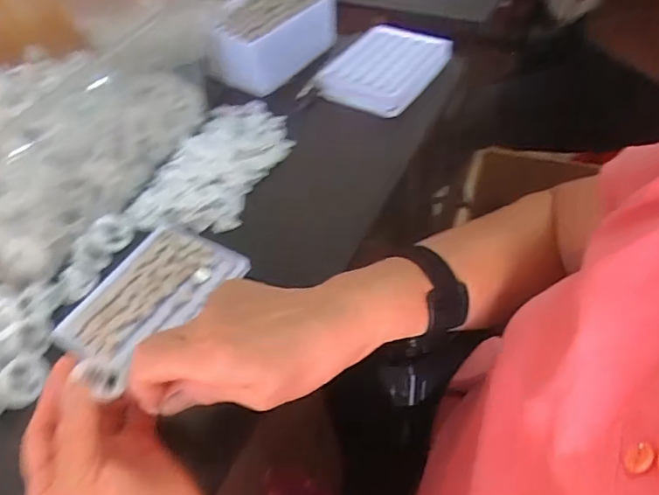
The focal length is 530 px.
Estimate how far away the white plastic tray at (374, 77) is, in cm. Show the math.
Endpoints: (314, 83), (452, 42)
True size ~ 16.7 cm
Size in pixels = sqrt((452 - 314)**2 + (83 - 42)**2) = 144 px
Depth = focal length * true size / size in pixels = 530 * 16.7 / 144 = 61.5 cm
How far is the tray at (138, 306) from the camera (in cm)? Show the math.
Endpoints: (73, 353), (212, 241)
True size ~ 14.4 cm
Size in pixels = sqrt((212 - 73)**2 + (353 - 241)**2) = 179 px
Depth = focal length * true size / size in pixels = 530 * 14.4 / 179 = 42.6 cm
